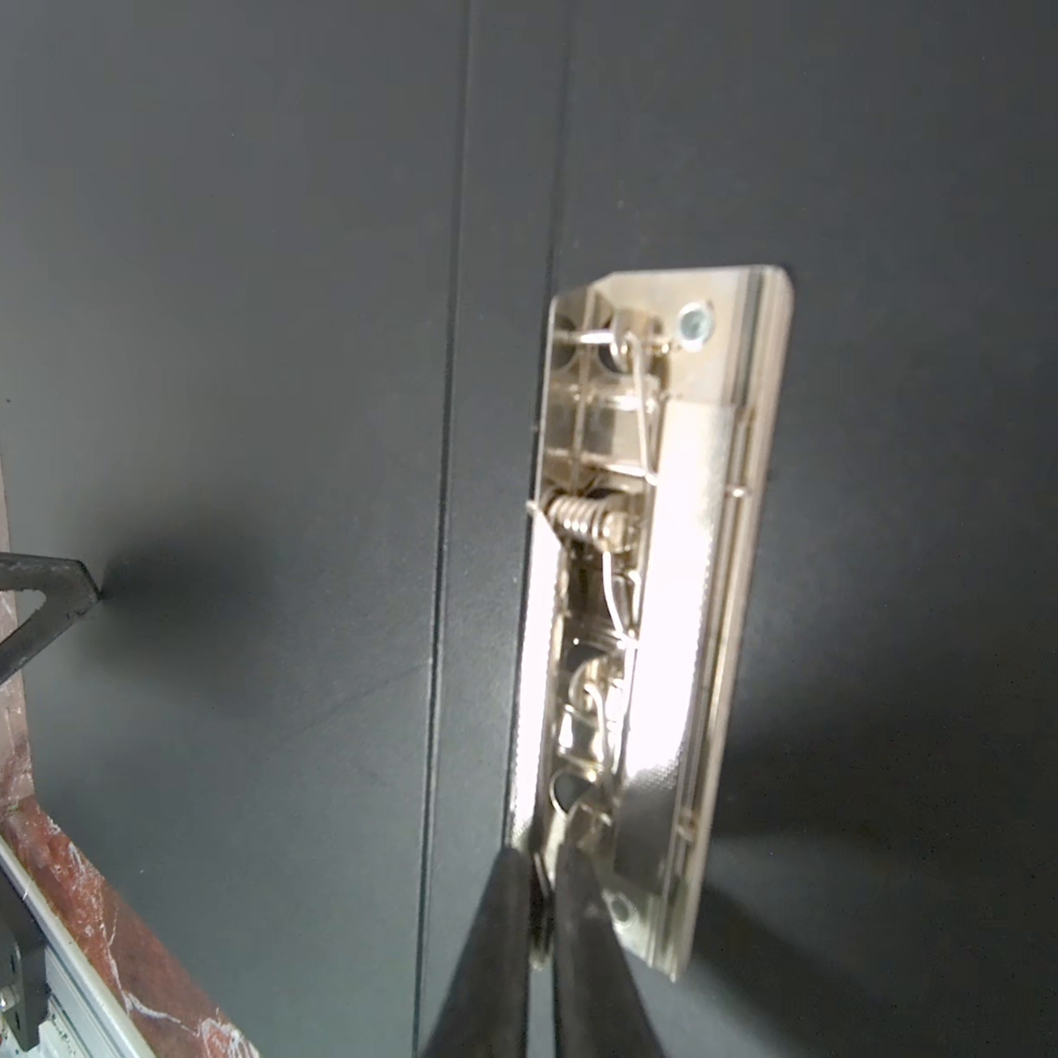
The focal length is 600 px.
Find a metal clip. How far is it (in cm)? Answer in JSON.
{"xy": [664, 350], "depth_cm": 8.1}
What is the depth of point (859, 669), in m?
0.074
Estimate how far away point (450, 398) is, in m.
0.104
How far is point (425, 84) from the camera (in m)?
0.098
